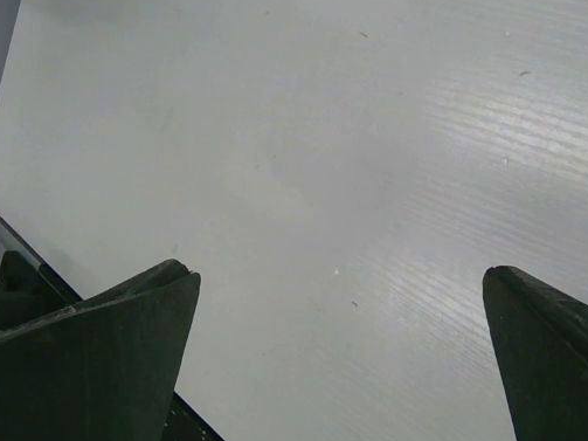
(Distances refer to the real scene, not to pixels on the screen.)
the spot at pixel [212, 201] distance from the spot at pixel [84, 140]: 20.2 centimeters
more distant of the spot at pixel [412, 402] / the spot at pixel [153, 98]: the spot at pixel [153, 98]
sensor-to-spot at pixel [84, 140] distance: 52.5 centimeters
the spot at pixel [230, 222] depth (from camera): 38.7 centimeters
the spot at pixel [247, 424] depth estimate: 36.7 centimeters
